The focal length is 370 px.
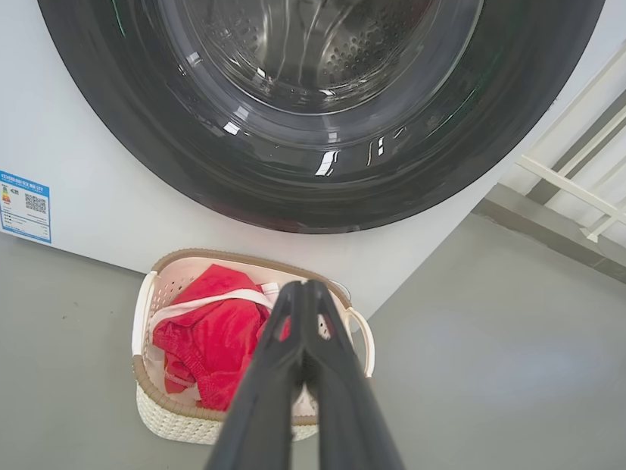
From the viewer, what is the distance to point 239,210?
0.464m

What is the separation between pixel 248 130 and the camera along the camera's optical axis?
0.433 metres

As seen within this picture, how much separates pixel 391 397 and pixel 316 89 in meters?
0.530

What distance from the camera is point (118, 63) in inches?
14.16

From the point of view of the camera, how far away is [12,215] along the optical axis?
1.599ft

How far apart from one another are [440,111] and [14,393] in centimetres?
57.5

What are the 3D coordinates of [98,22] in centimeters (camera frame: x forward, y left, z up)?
(33.5, 19.7, 19.7)

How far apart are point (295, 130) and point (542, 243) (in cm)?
146.7

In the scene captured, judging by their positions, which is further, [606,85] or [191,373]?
[606,85]

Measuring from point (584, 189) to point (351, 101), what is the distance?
151.3cm

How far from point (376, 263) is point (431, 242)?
83 millimetres

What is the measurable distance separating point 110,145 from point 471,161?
0.422 meters

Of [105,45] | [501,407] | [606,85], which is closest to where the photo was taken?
[105,45]

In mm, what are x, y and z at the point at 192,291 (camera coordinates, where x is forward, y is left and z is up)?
(507, 169, -80)

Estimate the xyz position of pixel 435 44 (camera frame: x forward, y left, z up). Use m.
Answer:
(0.394, -0.129, 0.200)

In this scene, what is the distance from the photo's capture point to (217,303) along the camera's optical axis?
490 mm

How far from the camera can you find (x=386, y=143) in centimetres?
45.1

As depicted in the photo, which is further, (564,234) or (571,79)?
(564,234)

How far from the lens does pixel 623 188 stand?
150.4 centimetres

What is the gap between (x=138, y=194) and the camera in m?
0.479

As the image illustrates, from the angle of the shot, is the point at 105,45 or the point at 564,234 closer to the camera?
the point at 105,45

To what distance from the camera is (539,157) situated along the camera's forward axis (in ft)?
4.939

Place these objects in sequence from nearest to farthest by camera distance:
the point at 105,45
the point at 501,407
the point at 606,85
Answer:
1. the point at 105,45
2. the point at 501,407
3. the point at 606,85
